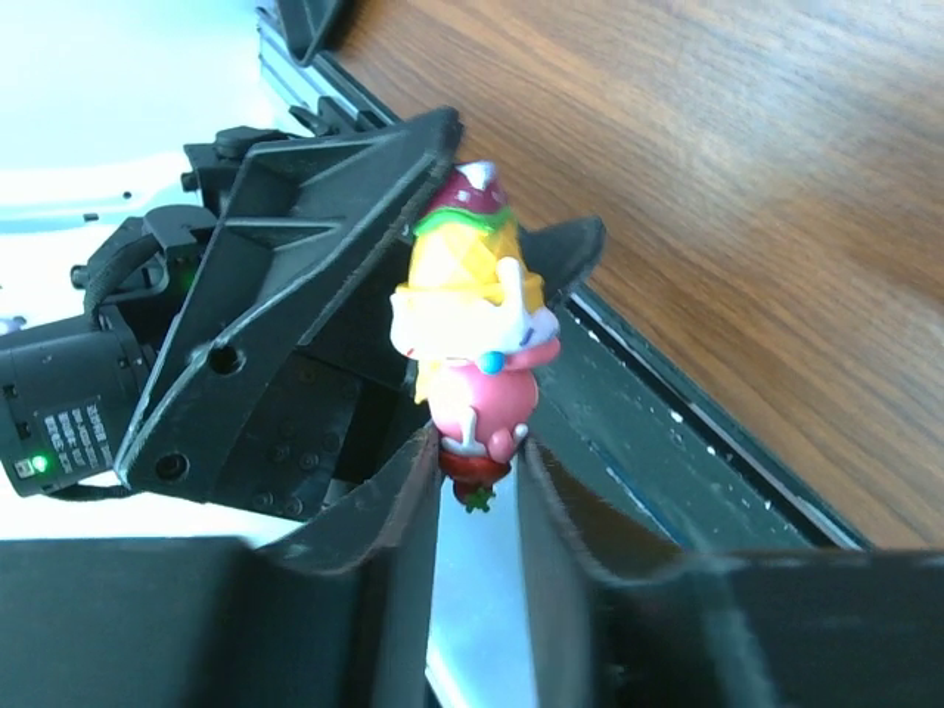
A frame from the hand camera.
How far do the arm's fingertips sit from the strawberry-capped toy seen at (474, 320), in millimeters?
39
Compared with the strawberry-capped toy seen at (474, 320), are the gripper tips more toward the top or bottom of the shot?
bottom
